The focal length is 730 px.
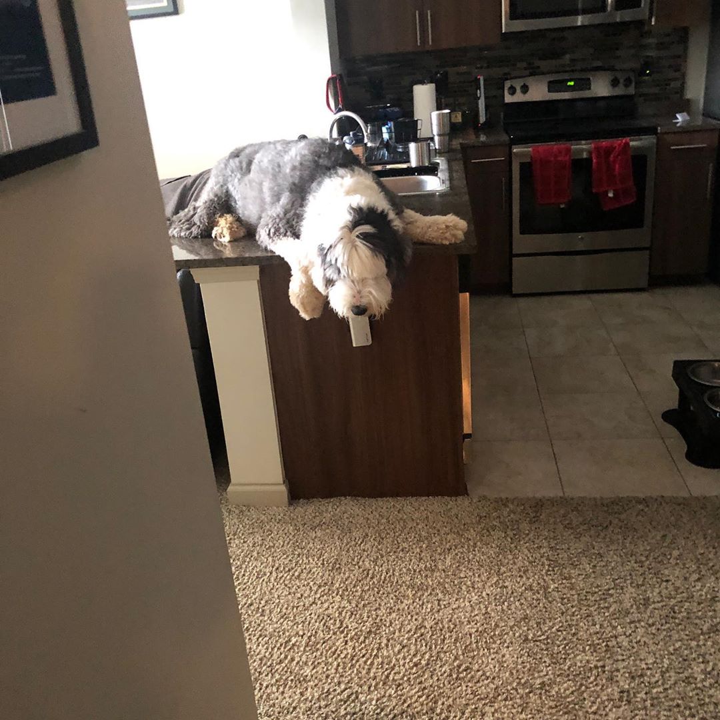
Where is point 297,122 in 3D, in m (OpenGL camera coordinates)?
(-0.34, 1.30, -4.00)

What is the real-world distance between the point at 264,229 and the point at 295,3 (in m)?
2.18

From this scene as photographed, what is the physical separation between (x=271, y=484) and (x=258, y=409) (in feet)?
0.90

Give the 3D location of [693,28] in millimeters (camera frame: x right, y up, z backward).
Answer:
(1871, 1864, -4113)

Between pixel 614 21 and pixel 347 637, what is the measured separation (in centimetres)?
347

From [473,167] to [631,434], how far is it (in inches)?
72.4

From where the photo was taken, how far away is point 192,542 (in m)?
1.06

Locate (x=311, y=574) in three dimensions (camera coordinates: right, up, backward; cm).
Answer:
(-14, -61, -209)

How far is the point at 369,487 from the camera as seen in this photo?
7.91 feet

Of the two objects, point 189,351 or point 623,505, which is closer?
point 189,351

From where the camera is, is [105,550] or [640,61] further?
[640,61]

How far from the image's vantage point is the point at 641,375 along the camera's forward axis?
10.3 ft

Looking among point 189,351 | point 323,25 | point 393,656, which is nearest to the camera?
point 189,351

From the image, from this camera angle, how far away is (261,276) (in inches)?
84.5

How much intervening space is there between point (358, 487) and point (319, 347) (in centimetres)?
51

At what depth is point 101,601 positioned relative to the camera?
32.1 inches

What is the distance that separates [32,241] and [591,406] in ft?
8.42

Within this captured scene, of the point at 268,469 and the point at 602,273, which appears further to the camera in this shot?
the point at 602,273

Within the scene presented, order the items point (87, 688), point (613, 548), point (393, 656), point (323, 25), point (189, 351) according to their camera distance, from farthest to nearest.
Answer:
point (323, 25) > point (613, 548) > point (393, 656) > point (189, 351) > point (87, 688)

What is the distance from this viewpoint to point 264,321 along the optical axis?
2.21 meters

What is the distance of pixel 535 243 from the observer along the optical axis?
13.4ft

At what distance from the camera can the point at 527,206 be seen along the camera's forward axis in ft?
13.1

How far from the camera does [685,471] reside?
2.47 meters
